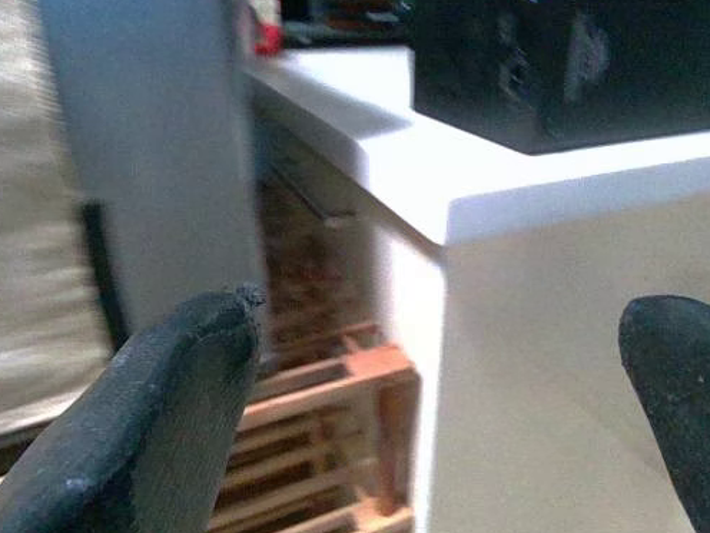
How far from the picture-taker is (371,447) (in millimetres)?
561

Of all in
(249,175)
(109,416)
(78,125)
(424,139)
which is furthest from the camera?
(424,139)

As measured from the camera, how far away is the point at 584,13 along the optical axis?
1.269ft

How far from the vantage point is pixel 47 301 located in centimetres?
35.4

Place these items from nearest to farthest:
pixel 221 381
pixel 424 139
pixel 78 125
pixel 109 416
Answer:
pixel 109 416
pixel 221 381
pixel 78 125
pixel 424 139

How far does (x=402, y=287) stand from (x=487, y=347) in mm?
82

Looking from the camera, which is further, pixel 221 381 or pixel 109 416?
pixel 221 381

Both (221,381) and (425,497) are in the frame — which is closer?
(221,381)

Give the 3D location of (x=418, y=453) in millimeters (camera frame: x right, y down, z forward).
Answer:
(56, 164, 513)

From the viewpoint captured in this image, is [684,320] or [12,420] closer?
[684,320]

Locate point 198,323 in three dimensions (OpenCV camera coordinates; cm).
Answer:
(-2.1, 0.8, 8.2)

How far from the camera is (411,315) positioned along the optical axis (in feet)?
1.54

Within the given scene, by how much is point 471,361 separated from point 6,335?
1.032 ft

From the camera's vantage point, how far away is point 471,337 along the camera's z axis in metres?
0.45

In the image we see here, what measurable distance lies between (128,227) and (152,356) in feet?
1.00

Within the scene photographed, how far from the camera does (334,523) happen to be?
55.4 cm

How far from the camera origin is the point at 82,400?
68 mm

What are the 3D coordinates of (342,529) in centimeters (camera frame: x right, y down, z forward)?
(-1.1, 25.6, 57.3)

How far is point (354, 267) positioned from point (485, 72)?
8.32 inches

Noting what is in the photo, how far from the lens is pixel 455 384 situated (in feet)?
1.52

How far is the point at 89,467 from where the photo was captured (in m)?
0.06

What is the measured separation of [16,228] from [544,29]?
1.143 feet

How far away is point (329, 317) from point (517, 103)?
0.860 feet
